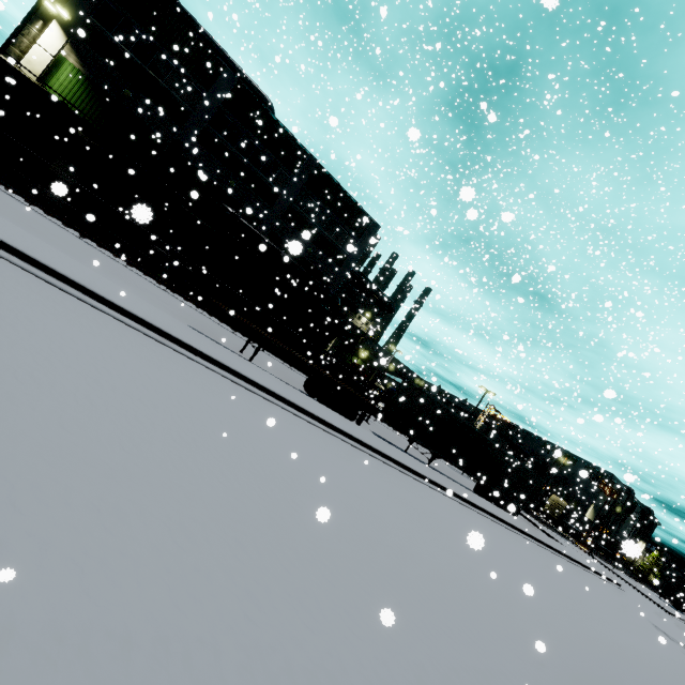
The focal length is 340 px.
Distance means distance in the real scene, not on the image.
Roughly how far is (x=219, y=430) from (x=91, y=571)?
3758 mm

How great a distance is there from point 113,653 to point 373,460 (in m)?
11.0

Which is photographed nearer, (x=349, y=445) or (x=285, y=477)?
(x=285, y=477)

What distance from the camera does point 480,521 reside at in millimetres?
15016

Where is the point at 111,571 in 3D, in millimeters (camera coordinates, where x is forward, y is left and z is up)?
(2523, 1699, -1684)

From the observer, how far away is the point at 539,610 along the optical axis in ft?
27.8

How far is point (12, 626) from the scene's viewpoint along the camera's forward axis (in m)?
1.89

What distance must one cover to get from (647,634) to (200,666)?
22844 millimetres

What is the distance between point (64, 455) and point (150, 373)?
3560mm

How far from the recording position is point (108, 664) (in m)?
2.01

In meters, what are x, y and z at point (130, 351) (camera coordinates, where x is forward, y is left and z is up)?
(7.02, 4.35, -0.19)

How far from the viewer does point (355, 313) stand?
5241cm

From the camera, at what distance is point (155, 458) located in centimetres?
415

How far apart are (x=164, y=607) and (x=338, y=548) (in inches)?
117

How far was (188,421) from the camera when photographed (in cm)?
576

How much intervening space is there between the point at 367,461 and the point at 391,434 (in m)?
16.4

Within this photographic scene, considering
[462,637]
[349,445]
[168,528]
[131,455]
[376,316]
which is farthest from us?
[376,316]

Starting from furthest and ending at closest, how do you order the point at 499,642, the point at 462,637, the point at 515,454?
the point at 515,454 → the point at 499,642 → the point at 462,637

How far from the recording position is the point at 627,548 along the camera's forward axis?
3.74 meters

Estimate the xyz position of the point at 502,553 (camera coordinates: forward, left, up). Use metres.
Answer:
(11.81, -5.52, -7.29)

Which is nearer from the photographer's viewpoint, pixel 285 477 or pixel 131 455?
pixel 131 455

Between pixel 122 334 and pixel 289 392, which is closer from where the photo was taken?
pixel 122 334

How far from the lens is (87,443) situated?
143 inches
